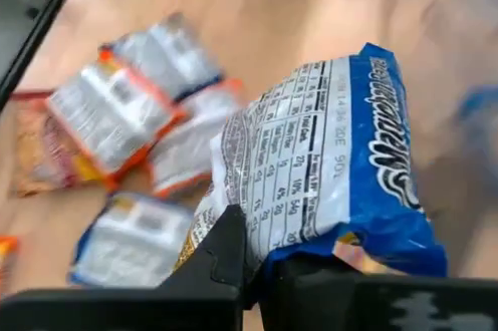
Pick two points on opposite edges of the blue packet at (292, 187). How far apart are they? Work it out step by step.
Actual size ≈ 6.3 cm
Edges: (215, 206), (410, 159)
Size in the image = √((410 - 215)² + (206 - 159)²) = 201 px
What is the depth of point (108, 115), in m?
0.34
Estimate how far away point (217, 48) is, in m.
0.45
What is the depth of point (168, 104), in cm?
35.9
